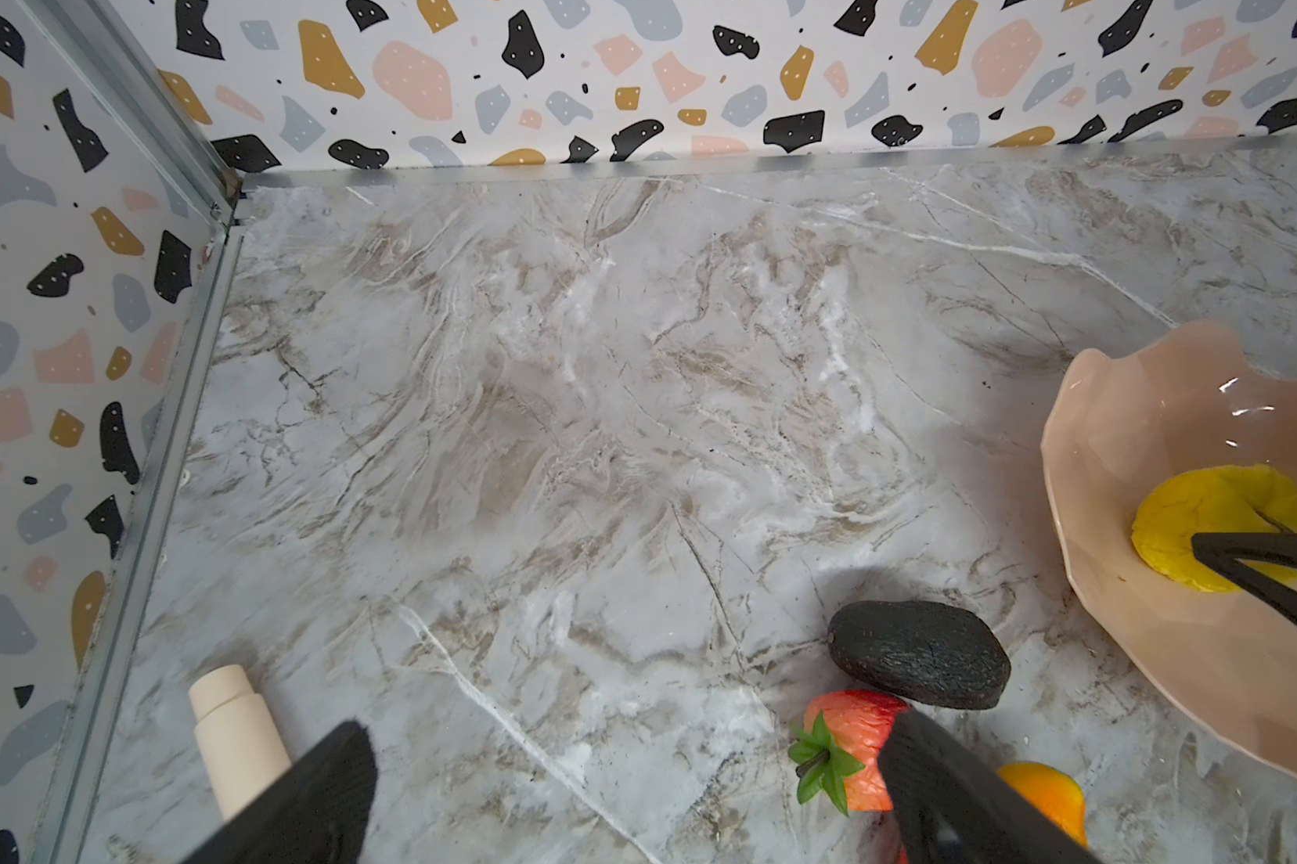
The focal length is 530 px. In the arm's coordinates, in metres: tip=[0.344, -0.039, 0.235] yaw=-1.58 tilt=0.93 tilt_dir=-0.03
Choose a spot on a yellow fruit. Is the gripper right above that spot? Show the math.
Yellow fruit: pixel (1224, 496)
Going straight down, the gripper lands at: (616, 731)
Error right in the picture ≈ 0.339 m
Error up in the picture ≈ 0.105 m
Picture right, in the arm's axes = (cos(yaw), sin(yaw)) = (cos(-1.58), sin(-1.58)) = (-0.009, -1.000)
Picture up, in the arm's axes = (-sin(yaw), cos(yaw)) = (1.000, -0.009)
Move = error right * picture right + error up * picture up = 0.339 * (-0.009, -1.000) + 0.105 * (1.000, -0.009) = (0.102, -0.340) m
Goal = tip + move = (0.344, -0.039) + (0.102, -0.340) = (0.446, -0.379) m
Length of the move = sqrt(0.102^2 + (-0.340)^2) = 0.355 m
Lined up (within 0.02 m)? 0.355 >= 0.02, so no
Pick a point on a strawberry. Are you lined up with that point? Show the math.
Strawberry: pixel (848, 718)
Going straight down, the gripper lands at: (616, 731)
Error right in the picture ≈ 0.116 m
Error up in the picture ≈ 0.005 m
Picture right, in the arm's axes = (cos(yaw), sin(yaw)) = (cos(-1.58), sin(-1.58)) = (-0.009, -1.000)
Picture up, in the arm's axes = (-sin(yaw), cos(yaw)) = (1.000, -0.009)
Move = error right * picture right + error up * picture up = 0.116 * (-0.009, -1.000) + 0.005 * (1.000, -0.009) = (0.004, -0.116) m
Goal = tip + move = (0.344, -0.039) + (0.004, -0.116) = (0.348, -0.155) m
Length of the move = sqrt(0.004^2 + (-0.116)^2) = 0.116 m
Lined up (within 0.02 m)? 0.116 >= 0.02, so no
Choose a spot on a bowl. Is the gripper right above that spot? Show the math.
Bowl: pixel (1166, 412)
Going straight down, the gripper lands at: (616, 731)
Error right in the picture ≈ 0.369 m
Error up in the picture ≈ 0.173 m
Picture right, in the arm's axes = (cos(yaw), sin(yaw)) = (cos(-1.58), sin(-1.58)) = (-0.009, -1.000)
Picture up, in the arm's axes = (-sin(yaw), cos(yaw)) = (1.000, -0.009)
Move = error right * picture right + error up * picture up = 0.369 * (-0.009, -1.000) + 0.173 * (1.000, -0.009) = (0.170, -0.371) m
Goal = tip + move = (0.344, -0.039) + (0.170, -0.371) = (0.514, -0.410) m
Length of the move = sqrt(0.170^2 + (-0.371)^2) = 0.408 m
Lined up (within 0.02 m)? 0.408 >= 0.02, so no
